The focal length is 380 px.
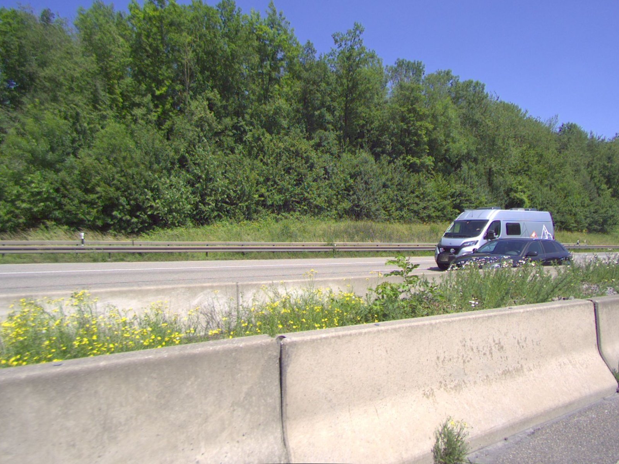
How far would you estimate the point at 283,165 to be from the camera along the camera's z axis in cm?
3195

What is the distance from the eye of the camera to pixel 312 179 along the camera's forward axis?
106ft

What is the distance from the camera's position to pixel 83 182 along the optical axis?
77.9 ft

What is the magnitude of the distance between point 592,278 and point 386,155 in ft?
121

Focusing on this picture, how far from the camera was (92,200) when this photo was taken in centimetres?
2384

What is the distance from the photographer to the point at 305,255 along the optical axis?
73.3ft

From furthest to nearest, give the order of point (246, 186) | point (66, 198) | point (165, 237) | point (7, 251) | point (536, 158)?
point (536, 158) → point (246, 186) → point (66, 198) → point (165, 237) → point (7, 251)

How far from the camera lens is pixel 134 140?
93.3ft

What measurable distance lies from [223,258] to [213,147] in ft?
51.6

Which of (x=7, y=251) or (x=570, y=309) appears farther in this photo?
(x=7, y=251)

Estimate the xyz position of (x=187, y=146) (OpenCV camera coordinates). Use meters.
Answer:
(-9.20, -6.15, 28.59)

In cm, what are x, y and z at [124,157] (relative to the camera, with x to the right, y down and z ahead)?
(-1161, -452, 2392)

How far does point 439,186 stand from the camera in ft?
139

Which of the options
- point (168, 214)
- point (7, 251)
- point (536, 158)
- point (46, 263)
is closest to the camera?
point (46, 263)

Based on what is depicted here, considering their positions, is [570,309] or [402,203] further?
[402,203]

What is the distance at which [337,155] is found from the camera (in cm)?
3975

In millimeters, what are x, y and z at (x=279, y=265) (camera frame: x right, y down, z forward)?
(-1184, 1280, 14944)

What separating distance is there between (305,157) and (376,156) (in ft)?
37.9

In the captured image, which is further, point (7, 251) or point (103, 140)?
point (103, 140)

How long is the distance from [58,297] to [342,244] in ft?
61.9

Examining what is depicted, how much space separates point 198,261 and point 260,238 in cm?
571

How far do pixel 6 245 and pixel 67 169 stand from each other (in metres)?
9.34

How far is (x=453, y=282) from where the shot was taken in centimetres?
472
